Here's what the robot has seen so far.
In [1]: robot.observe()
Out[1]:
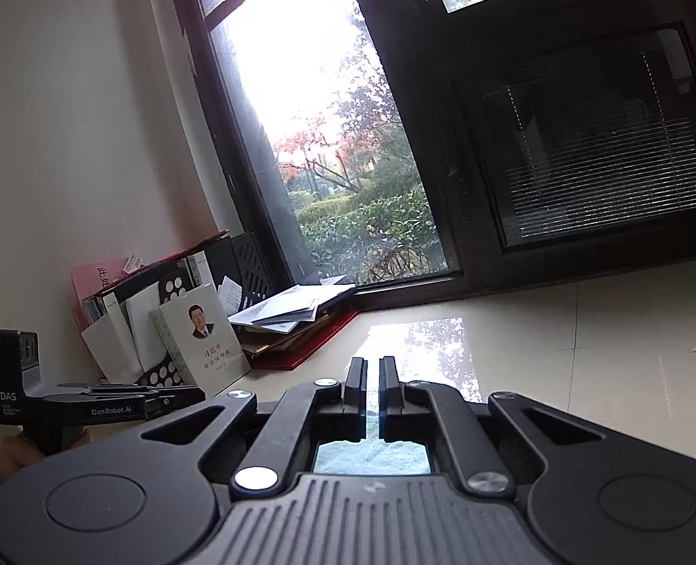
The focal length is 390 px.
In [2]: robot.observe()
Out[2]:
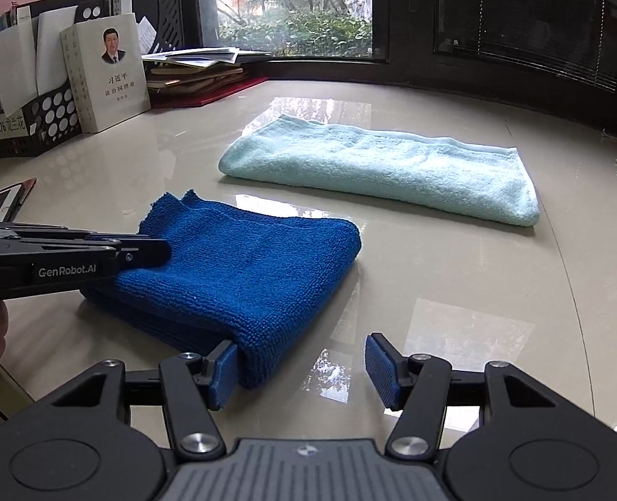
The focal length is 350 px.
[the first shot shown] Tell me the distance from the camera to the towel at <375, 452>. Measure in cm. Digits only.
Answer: 46.8
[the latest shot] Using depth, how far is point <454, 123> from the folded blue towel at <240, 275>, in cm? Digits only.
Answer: 48.9
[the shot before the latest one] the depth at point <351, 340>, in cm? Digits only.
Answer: 94.2
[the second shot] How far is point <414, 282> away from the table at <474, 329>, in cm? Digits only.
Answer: 5.1
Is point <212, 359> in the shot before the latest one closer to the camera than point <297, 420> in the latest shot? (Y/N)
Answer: N
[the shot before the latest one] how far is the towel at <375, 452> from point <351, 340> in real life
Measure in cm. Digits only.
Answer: 48.1
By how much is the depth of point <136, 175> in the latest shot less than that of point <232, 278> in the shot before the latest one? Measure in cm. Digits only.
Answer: 66.0
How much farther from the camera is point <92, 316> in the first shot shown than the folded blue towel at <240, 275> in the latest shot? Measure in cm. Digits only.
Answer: 56.1
